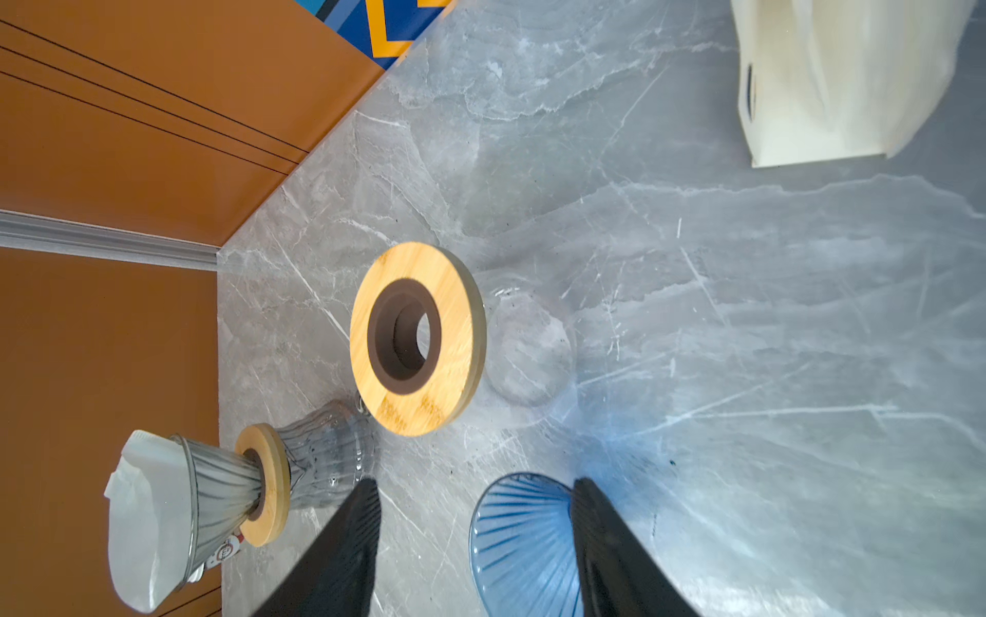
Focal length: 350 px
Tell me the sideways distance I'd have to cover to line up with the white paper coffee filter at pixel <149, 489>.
22.9cm to the left.
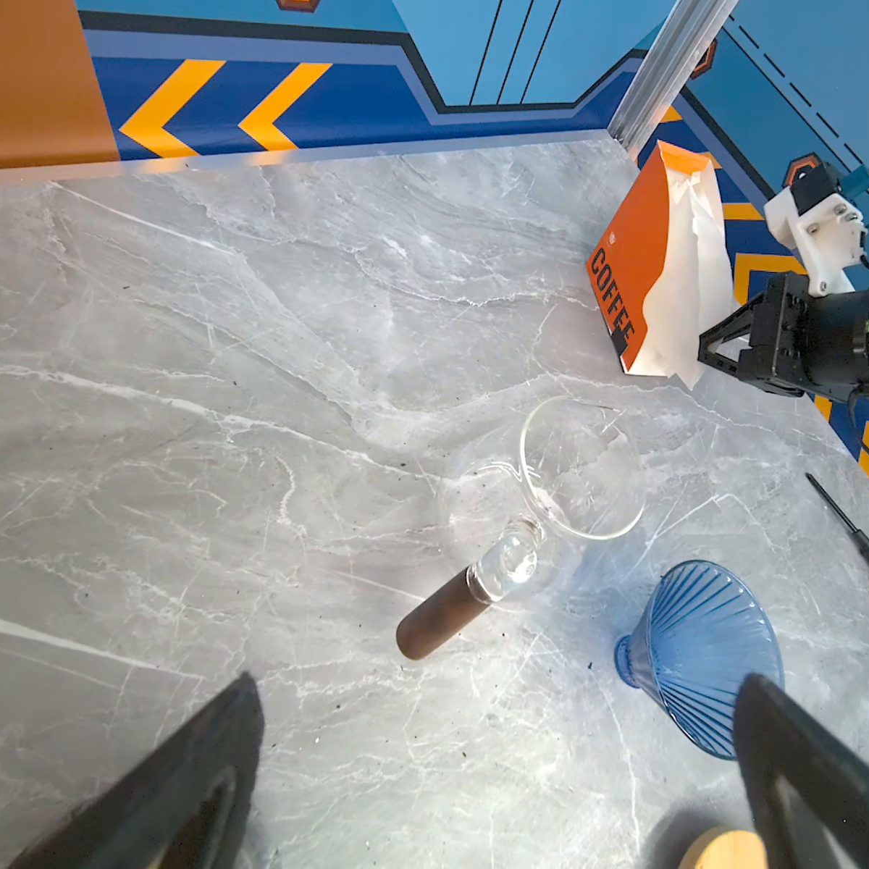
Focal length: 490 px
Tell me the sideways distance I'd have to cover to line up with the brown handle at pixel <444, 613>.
2.6cm to the left.
